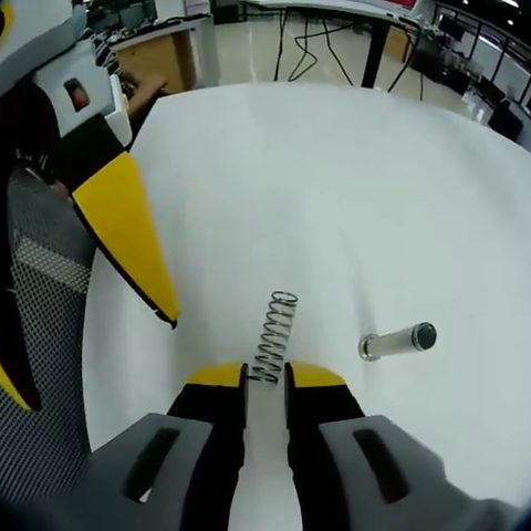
(1) Would lifting the metal pin at x=417, y=337 straight up in the picture leave it on the right side of the image?
Solution: Yes
(2) Which would a lidar pulse from the camera bounce back from later: the metal pin at x=417, y=337 or the coil spring at x=267, y=367?
Solution: The coil spring
(3) In a mirror-image copy of the picture, is the coil spring at x=267, y=367 farther right than the metal pin at x=417, y=337?
Solution: Yes
